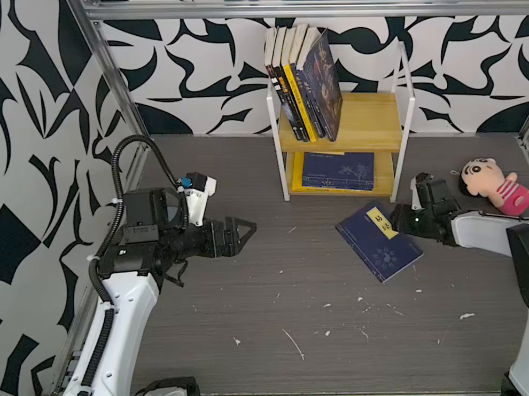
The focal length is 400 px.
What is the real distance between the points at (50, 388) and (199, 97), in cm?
78.9
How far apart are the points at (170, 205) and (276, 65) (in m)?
0.34
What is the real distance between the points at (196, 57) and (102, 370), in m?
0.83
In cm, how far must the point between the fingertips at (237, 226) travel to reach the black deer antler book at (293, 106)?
27.7
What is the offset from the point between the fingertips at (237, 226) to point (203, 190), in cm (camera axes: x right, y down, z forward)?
-4.5, -7.4, -7.6
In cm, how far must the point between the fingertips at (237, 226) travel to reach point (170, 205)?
16.6
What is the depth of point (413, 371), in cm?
81.7
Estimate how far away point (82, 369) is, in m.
0.43
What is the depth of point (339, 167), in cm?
106.1
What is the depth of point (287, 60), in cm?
80.2
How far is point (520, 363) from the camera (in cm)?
64.7
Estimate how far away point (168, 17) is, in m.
0.99
